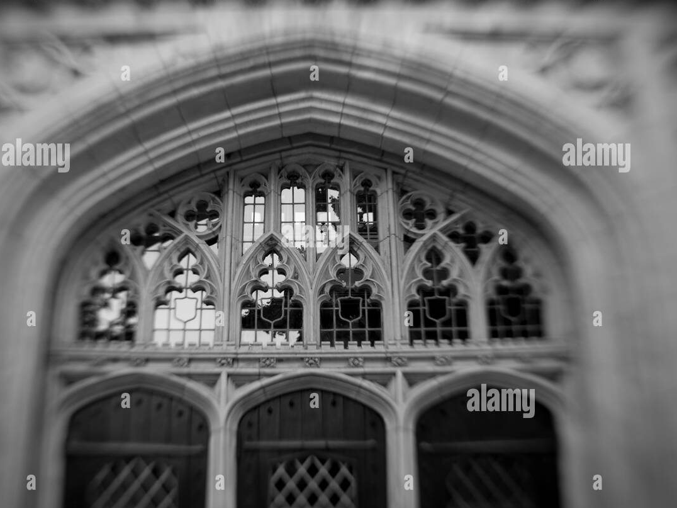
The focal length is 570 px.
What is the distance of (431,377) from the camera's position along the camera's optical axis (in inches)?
201

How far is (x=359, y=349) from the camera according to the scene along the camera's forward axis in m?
5.15

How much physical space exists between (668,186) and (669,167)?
0.14 m

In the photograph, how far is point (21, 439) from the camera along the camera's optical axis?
4442 mm

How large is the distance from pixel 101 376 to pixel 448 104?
3908 mm

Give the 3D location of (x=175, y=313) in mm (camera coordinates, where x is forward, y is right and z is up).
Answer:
(5292, -1546, -560)

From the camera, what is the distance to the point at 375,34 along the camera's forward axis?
5.02 meters

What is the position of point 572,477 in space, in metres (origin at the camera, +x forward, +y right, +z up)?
(4.82, 1.96, -1.88)

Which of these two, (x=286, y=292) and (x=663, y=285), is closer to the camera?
(x=663, y=285)

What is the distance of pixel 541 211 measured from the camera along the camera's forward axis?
508cm

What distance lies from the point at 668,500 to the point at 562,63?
3524 millimetres

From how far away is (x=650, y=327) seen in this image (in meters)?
4.32

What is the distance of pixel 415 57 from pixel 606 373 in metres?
3.06

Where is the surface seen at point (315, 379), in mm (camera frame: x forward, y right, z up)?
(5076, -209, -1134)

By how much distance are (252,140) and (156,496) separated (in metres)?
3.35

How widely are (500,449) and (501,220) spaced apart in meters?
2.11

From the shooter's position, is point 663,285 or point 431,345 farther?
point 431,345

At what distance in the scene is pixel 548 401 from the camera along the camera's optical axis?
16.5 feet

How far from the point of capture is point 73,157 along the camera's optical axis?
4851mm

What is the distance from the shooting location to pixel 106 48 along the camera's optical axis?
492 cm
